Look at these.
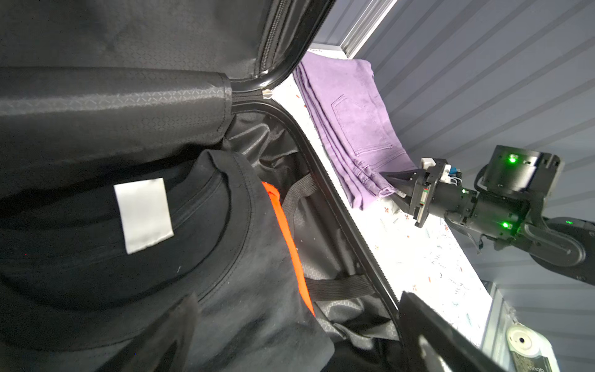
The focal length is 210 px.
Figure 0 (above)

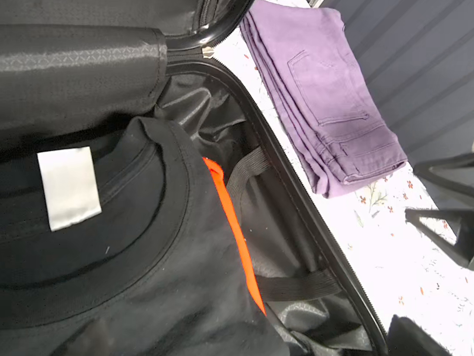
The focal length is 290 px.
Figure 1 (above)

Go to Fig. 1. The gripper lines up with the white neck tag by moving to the left.
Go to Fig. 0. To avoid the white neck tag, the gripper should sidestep right.
